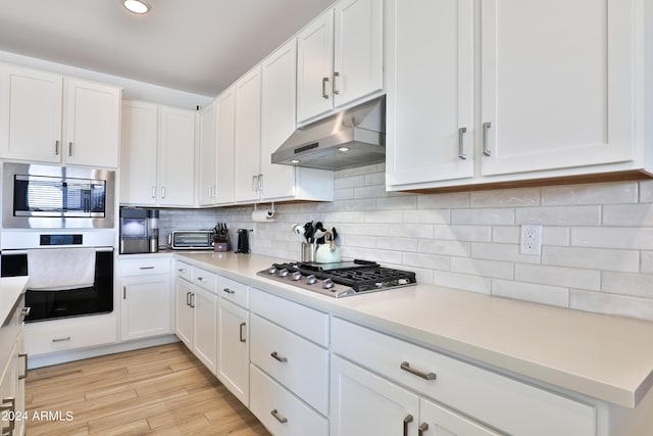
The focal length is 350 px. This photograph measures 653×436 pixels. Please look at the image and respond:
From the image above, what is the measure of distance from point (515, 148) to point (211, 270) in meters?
2.04

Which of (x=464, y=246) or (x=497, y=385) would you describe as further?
(x=464, y=246)

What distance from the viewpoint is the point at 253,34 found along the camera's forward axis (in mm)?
2717

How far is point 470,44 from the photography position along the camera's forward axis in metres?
1.25

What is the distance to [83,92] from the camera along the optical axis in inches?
118

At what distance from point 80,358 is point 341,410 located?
284cm

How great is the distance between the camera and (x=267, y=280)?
1.84 m

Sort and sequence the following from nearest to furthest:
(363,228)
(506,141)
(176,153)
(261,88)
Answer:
(506,141) < (363,228) < (261,88) < (176,153)

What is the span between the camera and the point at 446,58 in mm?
1327

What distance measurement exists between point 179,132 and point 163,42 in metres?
1.01

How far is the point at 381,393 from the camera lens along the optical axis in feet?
3.83

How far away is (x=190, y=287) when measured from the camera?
9.65ft

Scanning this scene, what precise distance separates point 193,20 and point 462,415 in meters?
2.83

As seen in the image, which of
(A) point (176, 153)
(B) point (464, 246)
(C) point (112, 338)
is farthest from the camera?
(A) point (176, 153)

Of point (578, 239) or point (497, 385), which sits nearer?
point (497, 385)

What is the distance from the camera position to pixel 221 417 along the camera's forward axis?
2172 mm

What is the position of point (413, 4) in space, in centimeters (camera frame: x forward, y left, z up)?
(146, -36, 89)

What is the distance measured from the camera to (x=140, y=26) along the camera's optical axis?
102 inches

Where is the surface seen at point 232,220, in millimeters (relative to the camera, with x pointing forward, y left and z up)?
(3807, 1025, -22)

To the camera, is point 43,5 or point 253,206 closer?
point 43,5

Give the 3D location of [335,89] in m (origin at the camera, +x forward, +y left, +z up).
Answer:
(1.86, -0.05, 0.68)

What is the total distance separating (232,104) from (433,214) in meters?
2.09

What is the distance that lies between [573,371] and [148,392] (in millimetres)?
2652
